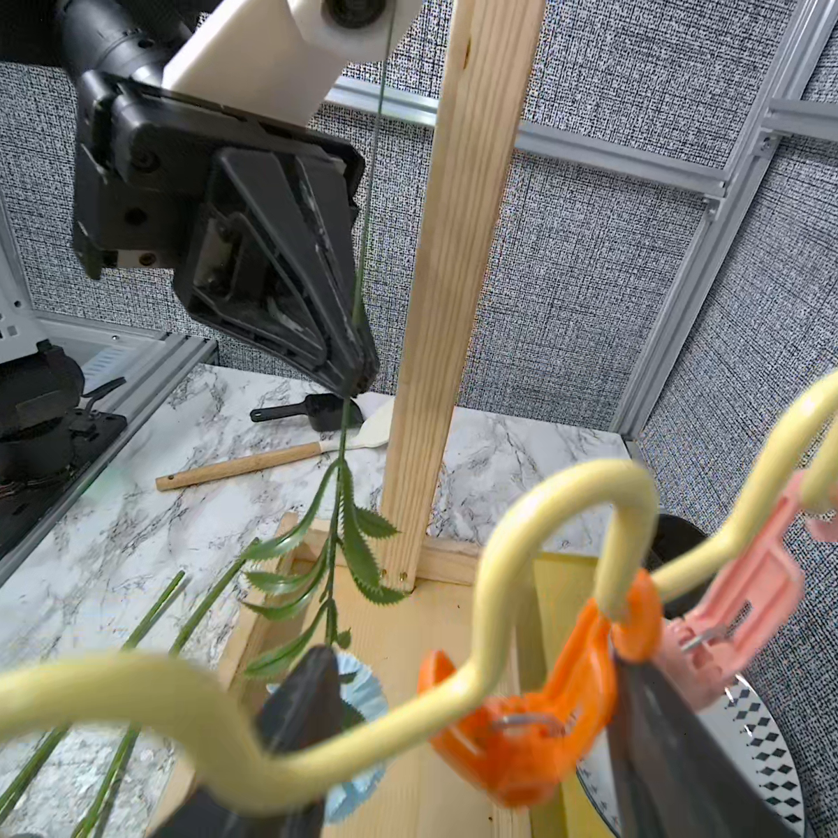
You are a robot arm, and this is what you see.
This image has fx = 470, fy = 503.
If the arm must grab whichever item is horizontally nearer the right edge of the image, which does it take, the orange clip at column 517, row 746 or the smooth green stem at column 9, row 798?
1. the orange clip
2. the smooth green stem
1
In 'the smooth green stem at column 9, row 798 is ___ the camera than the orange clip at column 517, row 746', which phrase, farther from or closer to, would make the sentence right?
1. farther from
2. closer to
1
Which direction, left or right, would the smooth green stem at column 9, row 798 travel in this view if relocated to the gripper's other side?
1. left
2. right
2
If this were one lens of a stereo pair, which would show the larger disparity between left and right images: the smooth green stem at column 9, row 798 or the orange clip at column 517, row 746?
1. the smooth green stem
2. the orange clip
2
